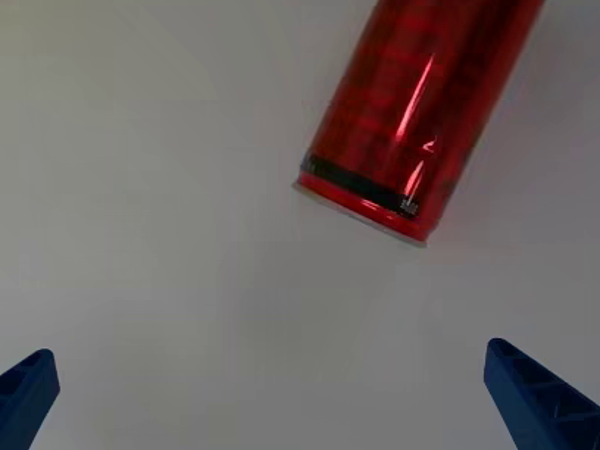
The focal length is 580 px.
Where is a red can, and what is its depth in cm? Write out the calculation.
Position in the image: (453, 15)
Opposite edges: (361, 35), (498, 98)
Size in pixels = sqrt((498 - 361)^2 + (98 - 35)^2) = 151 px
True size: about 5.0 cm
Distance = focal length * true size / size in pixels = 580 * 5.0 / 151 = 19.2 cm
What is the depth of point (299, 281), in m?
0.234
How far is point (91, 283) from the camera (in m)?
0.278
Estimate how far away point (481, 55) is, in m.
0.180
